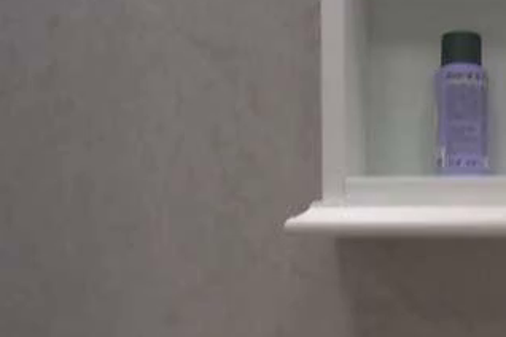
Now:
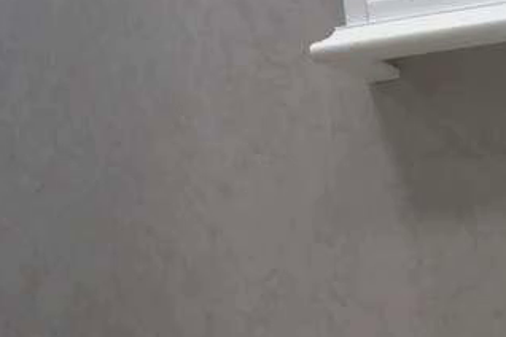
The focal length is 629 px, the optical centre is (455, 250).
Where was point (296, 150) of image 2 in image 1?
[252, 286]
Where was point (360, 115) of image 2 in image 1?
[321, 261]
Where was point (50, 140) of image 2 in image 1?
out of view
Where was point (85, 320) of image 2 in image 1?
out of view
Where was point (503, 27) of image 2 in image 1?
[475, 229]
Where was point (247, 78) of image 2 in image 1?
[210, 210]
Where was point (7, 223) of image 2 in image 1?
out of view
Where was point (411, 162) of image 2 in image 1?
[366, 313]
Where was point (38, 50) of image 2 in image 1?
out of view
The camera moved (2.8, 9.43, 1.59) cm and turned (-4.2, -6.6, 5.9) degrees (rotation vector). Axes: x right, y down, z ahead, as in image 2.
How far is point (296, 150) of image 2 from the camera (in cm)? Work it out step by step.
In image 1: (252, 286)
Lens distortion: small
With the camera's turn undone = (252, 286) rotated by (4.2, 6.6, -5.9) degrees = (332, 256)
Parallax in y = 256 - 150 = 106 px
Pixels from centre = 256 - 250 = 6 px
Depth = (focal length * move down - pixels from centre * move ahead) / parallax = (629 * 9.43 - 6 * 1.59) / 106 = (5931.47 - 9.54) / 106 = 5921.93 / 106 = 55.9 cm
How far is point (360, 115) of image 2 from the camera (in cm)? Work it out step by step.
In image 1: (321, 261)
Lens distortion: small
With the camera's turn undone = (321, 261) rotated by (4.2, 6.6, -5.9) degrees = (395, 225)
Parallax in y = 225 - 115 = 110 px
Pixels from centre = 225 - 250 = -25 px
Depth = (focal length * move down - pixels from centre * move ahead) / parallax = (629 * 9.43 - (-25) * 1.59) / 110 = (5931.47 - (-39.75)) / 110 = 5971.22 / 110 = 54.3 cm
